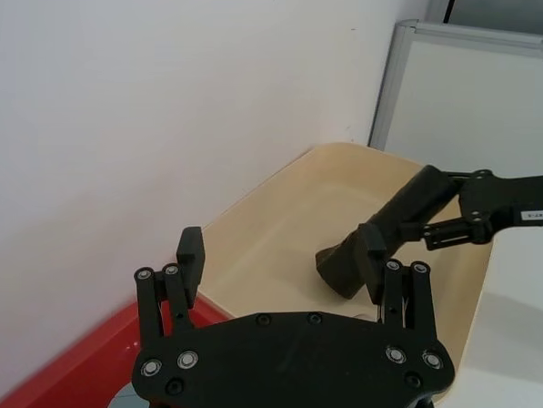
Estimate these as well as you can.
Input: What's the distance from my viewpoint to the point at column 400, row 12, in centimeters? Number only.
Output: 65.3
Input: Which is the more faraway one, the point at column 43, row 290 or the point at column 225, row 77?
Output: point at column 225, row 77
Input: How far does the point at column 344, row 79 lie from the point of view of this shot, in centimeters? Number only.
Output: 53.2
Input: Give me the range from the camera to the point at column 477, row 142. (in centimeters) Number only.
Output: 64.4
